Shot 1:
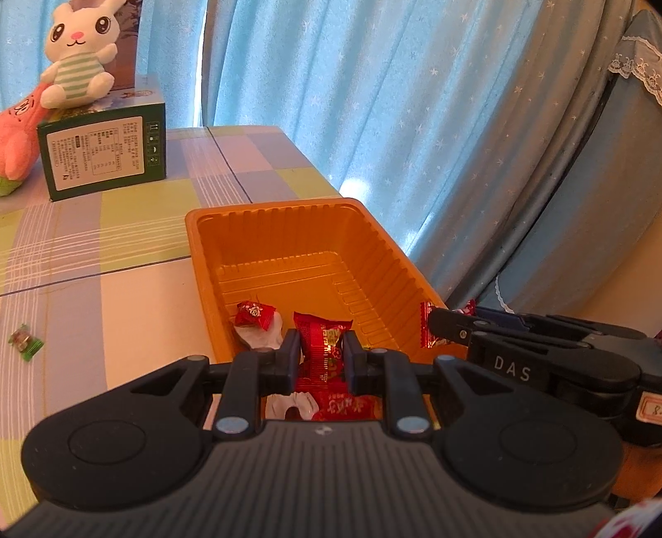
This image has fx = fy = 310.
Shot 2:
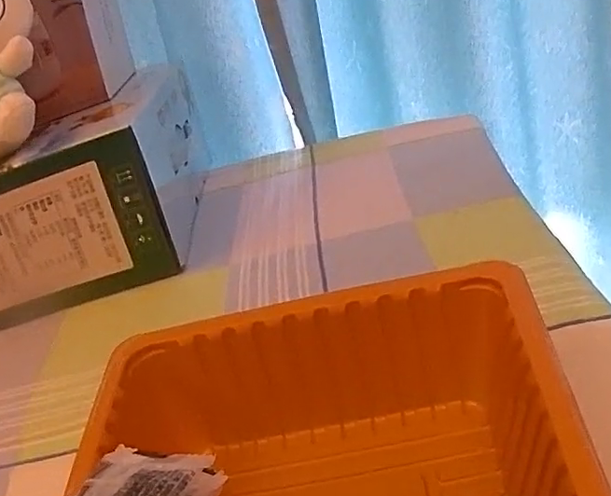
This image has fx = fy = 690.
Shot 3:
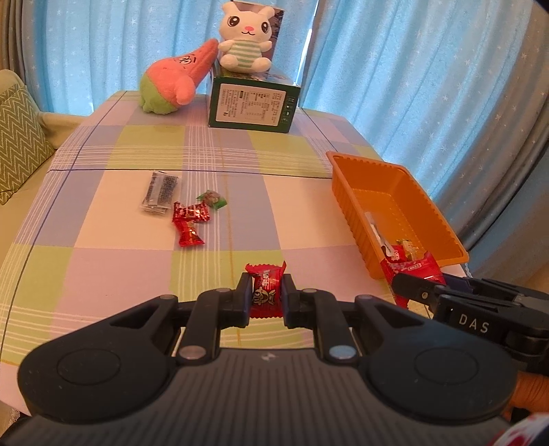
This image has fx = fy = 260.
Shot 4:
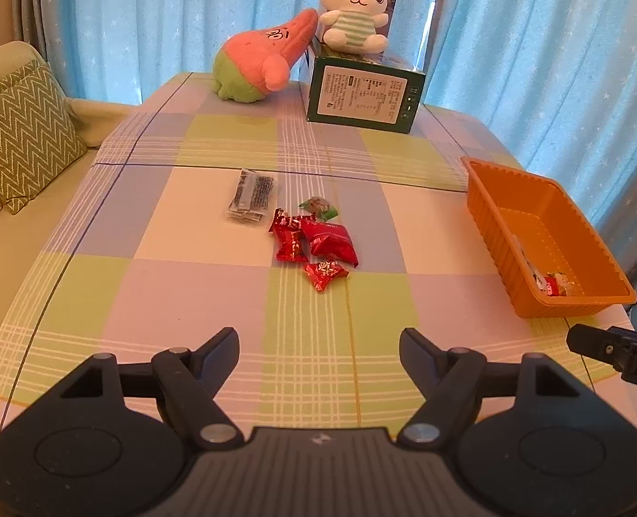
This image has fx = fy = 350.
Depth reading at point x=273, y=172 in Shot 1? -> It's about 0.517 m away.
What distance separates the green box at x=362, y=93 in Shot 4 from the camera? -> The depth is 0.563 m.
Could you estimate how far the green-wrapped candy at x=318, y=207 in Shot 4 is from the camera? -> Maybe 0.403 m.
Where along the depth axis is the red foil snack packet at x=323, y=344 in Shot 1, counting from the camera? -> The red foil snack packet at x=323, y=344 in Shot 1 sits about 0.145 m away.
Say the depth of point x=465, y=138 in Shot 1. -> 0.787 m or so.
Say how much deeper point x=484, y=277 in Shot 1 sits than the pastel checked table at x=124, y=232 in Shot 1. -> 0.861 m behind.
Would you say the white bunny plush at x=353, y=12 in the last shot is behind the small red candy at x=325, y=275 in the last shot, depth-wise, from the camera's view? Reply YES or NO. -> YES
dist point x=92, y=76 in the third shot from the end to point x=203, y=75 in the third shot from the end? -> That's roughly 0.166 m.
